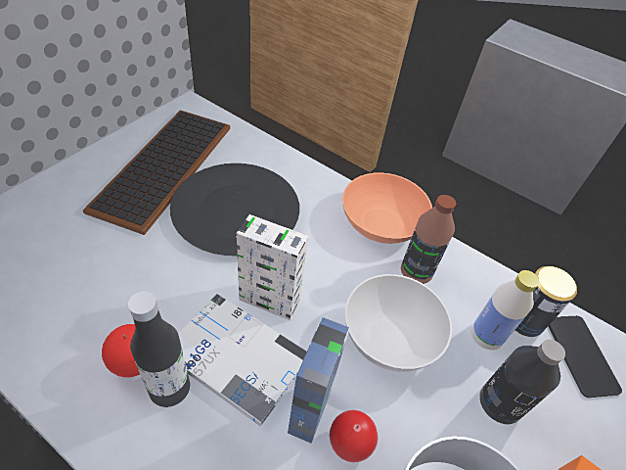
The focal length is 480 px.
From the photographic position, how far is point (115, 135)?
107.2 centimetres

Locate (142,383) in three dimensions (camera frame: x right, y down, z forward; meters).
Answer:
(-0.253, 0.220, 0.714)

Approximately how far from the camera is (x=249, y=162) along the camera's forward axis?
105.6 centimetres

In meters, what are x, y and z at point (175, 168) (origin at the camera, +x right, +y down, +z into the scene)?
(-0.284, -0.137, 0.995)

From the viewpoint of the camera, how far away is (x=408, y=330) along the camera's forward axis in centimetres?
81.0

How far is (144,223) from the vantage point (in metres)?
0.896

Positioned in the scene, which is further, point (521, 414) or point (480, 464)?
point (521, 414)

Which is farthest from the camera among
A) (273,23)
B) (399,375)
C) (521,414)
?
(273,23)

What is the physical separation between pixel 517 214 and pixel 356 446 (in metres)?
1.926

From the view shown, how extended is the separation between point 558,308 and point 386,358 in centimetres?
28.0

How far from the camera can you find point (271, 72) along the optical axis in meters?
2.388

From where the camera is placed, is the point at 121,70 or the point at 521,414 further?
the point at 121,70

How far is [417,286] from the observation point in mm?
806

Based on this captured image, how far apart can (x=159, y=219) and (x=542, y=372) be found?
695 millimetres

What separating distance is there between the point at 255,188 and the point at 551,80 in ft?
5.137

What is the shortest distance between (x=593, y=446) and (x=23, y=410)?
82.5cm

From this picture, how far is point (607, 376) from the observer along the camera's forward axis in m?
0.785

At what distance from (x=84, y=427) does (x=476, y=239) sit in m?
1.838

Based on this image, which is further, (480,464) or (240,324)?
(240,324)

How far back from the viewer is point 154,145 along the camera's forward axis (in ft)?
3.401

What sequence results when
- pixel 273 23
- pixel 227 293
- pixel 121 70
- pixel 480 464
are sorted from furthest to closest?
pixel 273 23 → pixel 121 70 → pixel 227 293 → pixel 480 464

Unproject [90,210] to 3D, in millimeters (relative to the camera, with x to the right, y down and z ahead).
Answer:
(-419, -47, 906)

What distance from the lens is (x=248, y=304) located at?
81.9cm
